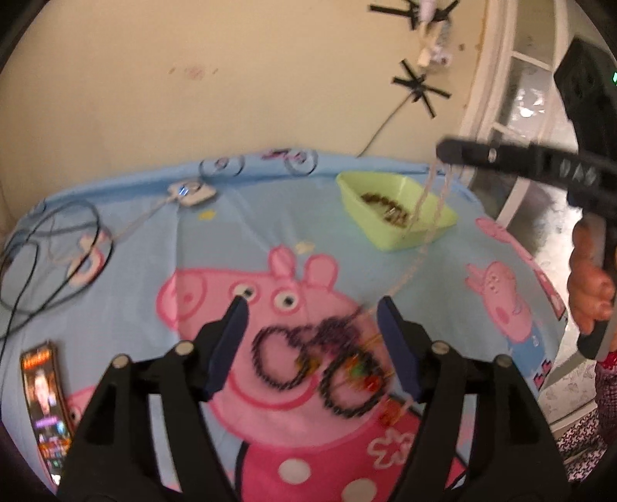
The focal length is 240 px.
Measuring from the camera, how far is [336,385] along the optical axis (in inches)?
7.17

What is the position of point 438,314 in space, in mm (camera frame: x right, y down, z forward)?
(156, 86, 256)

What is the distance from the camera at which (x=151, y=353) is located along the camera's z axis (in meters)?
0.166

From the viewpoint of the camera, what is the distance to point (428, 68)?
0.420 m

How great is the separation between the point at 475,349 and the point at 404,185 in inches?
12.82

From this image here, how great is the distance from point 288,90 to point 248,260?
323mm

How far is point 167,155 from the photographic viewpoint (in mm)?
358

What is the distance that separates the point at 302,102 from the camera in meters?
0.403

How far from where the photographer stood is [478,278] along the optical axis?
31.8cm

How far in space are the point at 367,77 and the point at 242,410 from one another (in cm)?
57.8

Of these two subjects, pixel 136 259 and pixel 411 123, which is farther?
pixel 411 123

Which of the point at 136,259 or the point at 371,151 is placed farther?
the point at 371,151

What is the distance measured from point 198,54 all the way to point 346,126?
0.340 meters

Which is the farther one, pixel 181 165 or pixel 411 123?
pixel 411 123

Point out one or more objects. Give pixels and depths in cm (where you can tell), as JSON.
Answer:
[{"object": "pale blue cartoon-pig tablecloth", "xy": [162, 247], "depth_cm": 26.6}, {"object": "thin pale pink chain necklace", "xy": [441, 199]}, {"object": "small white charger box", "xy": [191, 192], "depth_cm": 35.3}, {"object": "light green plastic tray", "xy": [393, 193], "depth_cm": 44.5}, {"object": "lit smartphone", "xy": [42, 402]}]

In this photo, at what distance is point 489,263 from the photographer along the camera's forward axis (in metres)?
0.353

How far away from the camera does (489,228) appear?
0.453m

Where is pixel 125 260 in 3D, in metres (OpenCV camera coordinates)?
(-0.240, 0.020, 0.236)
